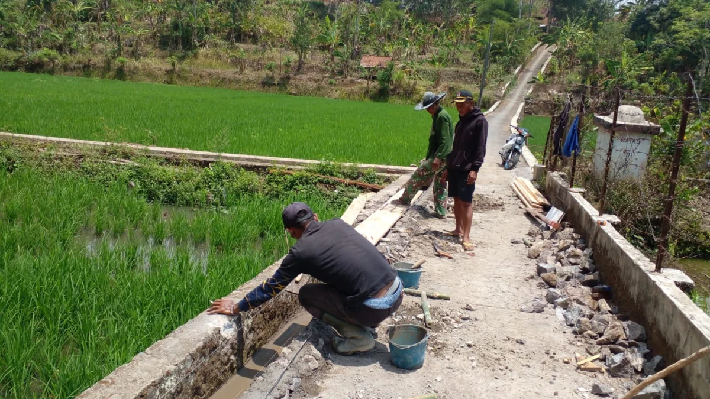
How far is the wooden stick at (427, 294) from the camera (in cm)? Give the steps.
Opposite edges: (403, 290), (450, 298)
Physical span ~ 39.0 cm
Span in the image = sqrt((450 - 403)**2 + (298 - 290)**2) = 48 px
Focal length ~ 520 px
Distance from the camera = focal length * physical span / span in the image = 520 * 39.0 / 48 = 422.5 cm
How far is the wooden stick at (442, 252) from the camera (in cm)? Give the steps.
Opposite edges: (431, 242), (452, 258)
Physical span ~ 27.4 cm
Span in the image = sqrt((452 - 431)**2 + (258 - 242)**2) = 26 px
Distance from the camera = focal length * physical span / span in the image = 520 * 27.4 / 26 = 548.0 cm
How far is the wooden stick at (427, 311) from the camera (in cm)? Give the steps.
Opposite edges: (422, 291), (429, 327)
Physical span ~ 27.5 cm
Span in the image = sqrt((429 - 422)**2 + (327 - 291)**2) = 37 px
Distance from the camera = focal length * physical span / span in the image = 520 * 27.5 / 37 = 386.5 cm
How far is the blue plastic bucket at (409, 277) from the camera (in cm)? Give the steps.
Opposite edges: (394, 268), (421, 268)
Physical span ~ 22.8 cm
Span in the image = 421 - 394 = 27 px
Distance from the camera = focal length * physical span / span in the image = 520 * 22.8 / 27 = 439.1 cm
